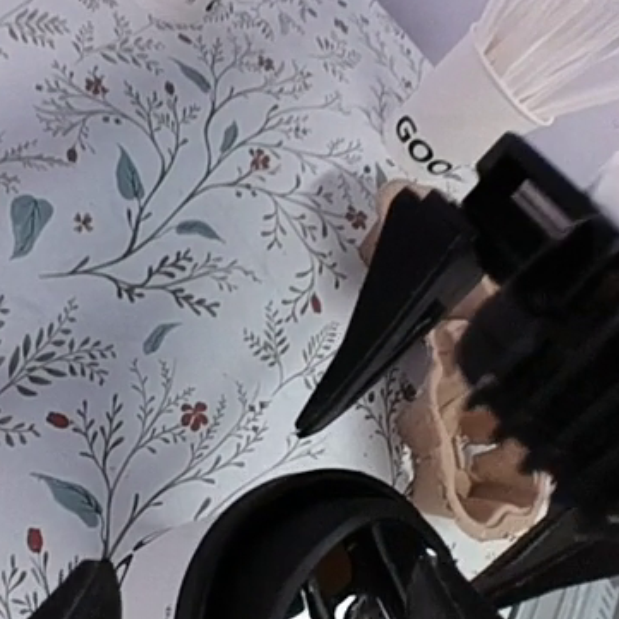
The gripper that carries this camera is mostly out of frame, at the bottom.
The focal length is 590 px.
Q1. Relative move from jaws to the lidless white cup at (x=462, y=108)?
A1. Right by 5.2 inches, then up by 1.6 inches, then forward by 12.7 inches.

